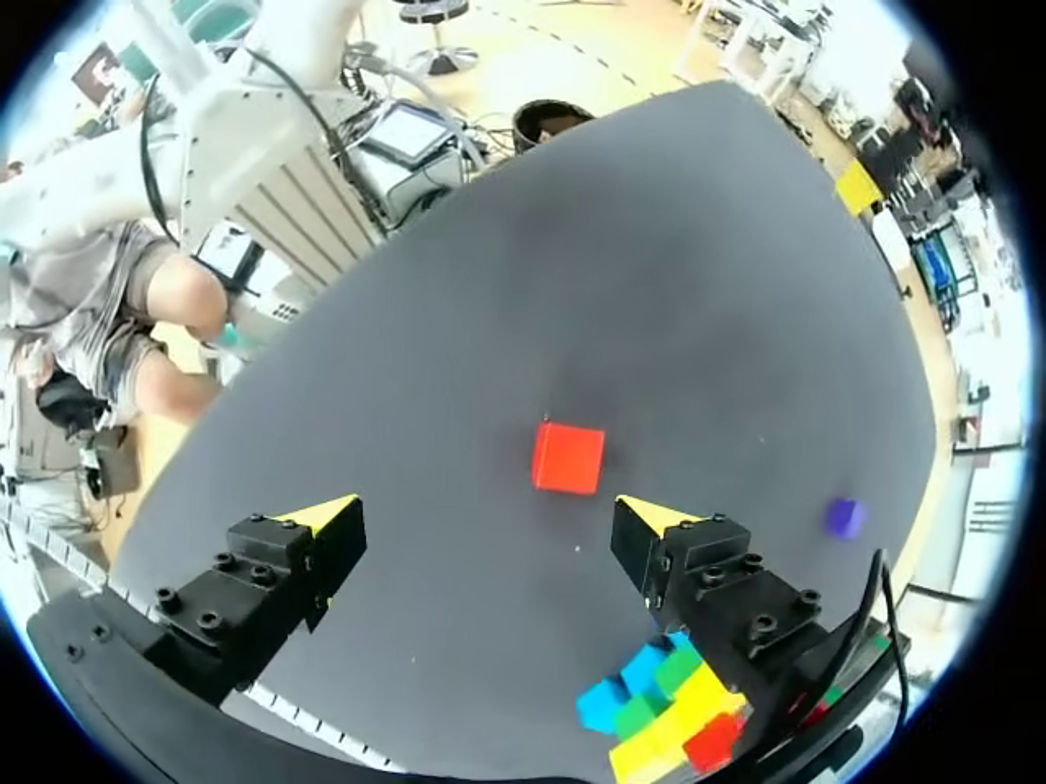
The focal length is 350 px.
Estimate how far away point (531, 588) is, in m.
0.17
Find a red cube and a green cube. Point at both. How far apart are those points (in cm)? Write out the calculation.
Red cube: at (567, 453), depth ~ 15.4 cm
Green cube: at (683, 652), depth ~ 14.7 cm
Offset across the image ~ 16.7 cm
Depth offset = 15.4 - 14.7 = 0.7 cm
Total distance = sqrt(offset across the image**2 + depth offset**2) = sqrt(16.7**2 + 0.7**2) = 16.7 cm
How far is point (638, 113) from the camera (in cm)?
22.2
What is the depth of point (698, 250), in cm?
20.0
